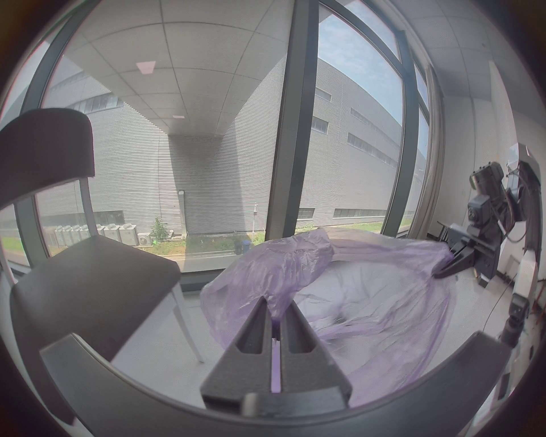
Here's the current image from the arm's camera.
The z-distance from the camera to the surface at (196, 237) is 66 cm.
Between the surface at (369, 153) and the surface at (286, 193), the one that comes first in depth is the surface at (286, 193).
The surface at (160, 137) and the surface at (212, 210) are 39 cm apart.
Of the surface at (160, 137) and the surface at (166, 280), the more distant from the viewpoint is the surface at (160, 137).
The range from the camera to the surface at (212, 210) is 65 cm.
Going straight from the surface at (196, 237) to the surface at (269, 108) covers 70 cm.
